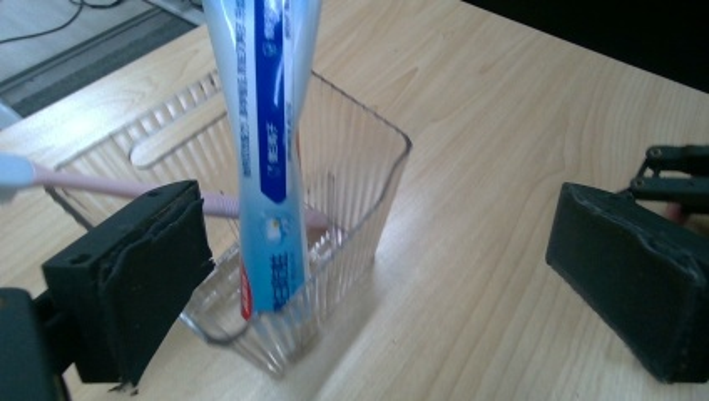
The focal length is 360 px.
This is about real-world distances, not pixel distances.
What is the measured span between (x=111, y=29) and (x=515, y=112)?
1.60m

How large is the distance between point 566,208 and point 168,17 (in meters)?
1.73

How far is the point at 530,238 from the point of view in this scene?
254 mm

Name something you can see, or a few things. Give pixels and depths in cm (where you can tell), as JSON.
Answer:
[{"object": "pink toothbrush", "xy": [92, 184], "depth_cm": 13.2}, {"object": "clear ribbed plastic cup", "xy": [368, 176]}]

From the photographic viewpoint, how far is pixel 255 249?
16.1 cm

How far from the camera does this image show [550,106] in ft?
1.10

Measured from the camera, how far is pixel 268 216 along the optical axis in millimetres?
155

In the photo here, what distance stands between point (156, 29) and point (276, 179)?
1.57 metres

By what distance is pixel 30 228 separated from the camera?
240 millimetres

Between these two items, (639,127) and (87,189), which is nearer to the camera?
(87,189)

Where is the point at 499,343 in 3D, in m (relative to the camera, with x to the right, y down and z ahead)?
(0.086, 0.085, 0.212)

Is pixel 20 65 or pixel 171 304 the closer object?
pixel 171 304

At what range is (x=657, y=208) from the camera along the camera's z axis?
0.26m

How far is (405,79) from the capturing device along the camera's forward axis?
34.7cm

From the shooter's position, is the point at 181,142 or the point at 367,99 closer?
the point at 181,142

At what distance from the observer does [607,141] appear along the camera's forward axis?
31.3 centimetres

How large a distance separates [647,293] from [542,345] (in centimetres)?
17.6

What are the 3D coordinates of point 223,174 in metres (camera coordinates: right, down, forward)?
(-0.071, -0.014, 0.198)
